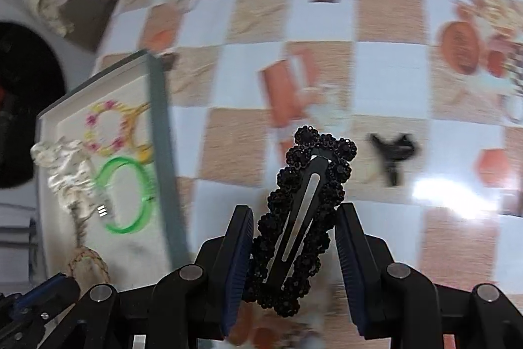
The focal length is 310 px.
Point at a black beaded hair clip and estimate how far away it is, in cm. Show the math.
Position in the image: (318, 153)
Edges: (268, 209), (328, 232)
Size in pixels = sqrt((328 - 268)**2 + (232 - 209)**2) = 64 px
Real size ~ 2.5 cm
Depth = focal length * real size / size in pixels = 310 * 2.5 / 64 = 12.1 cm
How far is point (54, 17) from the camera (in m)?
0.663
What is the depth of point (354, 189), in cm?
22.7
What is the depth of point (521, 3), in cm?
21.8
